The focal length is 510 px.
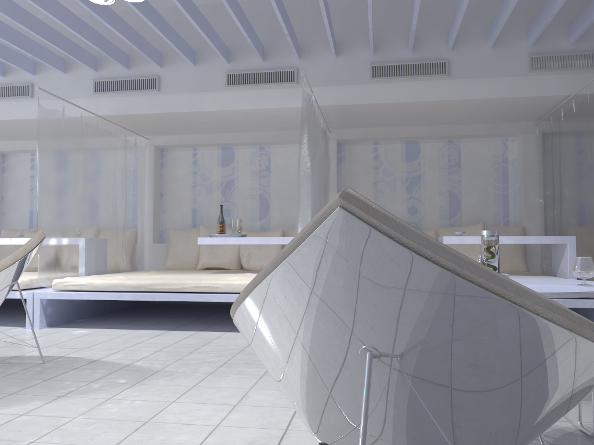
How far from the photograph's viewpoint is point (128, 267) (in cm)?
564

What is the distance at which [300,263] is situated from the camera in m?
0.91

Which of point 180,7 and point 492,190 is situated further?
point 492,190

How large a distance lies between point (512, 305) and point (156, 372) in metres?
2.28

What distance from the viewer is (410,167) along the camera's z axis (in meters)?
5.90

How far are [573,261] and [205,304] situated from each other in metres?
3.78

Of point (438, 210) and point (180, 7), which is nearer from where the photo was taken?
point (180, 7)

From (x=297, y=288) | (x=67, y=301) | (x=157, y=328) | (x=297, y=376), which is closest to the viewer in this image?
(x=297, y=288)

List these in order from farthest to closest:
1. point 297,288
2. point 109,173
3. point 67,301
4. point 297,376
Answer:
1. point 109,173
2. point 67,301
3. point 297,376
4. point 297,288

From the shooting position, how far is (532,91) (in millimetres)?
4583

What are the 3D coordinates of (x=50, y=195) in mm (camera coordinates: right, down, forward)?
(-2093, -229, 4362)

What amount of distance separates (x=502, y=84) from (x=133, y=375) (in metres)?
3.91

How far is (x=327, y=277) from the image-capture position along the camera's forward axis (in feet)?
2.94

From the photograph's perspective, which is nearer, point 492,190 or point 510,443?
point 510,443

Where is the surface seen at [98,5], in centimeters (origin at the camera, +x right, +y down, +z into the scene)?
(-154, -169, 399)

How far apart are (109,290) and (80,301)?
0.81m

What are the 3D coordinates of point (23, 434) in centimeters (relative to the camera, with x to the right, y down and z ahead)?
(-96, 75, 181)

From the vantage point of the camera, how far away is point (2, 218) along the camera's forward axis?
670 cm

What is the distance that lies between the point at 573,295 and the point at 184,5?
11.4 feet

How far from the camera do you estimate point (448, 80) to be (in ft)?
15.4

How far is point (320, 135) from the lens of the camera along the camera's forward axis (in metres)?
4.60

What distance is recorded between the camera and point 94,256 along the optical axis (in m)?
4.99

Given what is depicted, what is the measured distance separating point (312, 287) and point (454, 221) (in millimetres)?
5180
